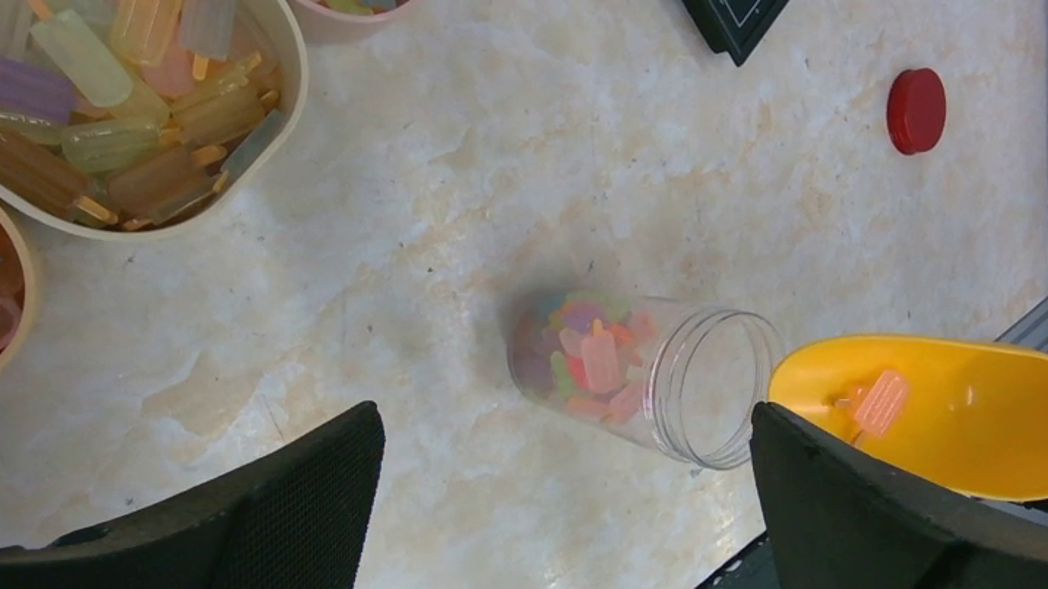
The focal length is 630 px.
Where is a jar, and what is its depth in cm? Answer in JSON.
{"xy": [645, 366], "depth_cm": 23.8}
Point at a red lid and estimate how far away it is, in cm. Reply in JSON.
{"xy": [915, 97], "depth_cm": 47.4}
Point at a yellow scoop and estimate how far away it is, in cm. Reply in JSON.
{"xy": [1010, 431], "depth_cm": 23.8}
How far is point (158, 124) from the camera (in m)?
0.204
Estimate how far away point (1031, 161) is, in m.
0.627
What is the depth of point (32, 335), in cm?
21.3
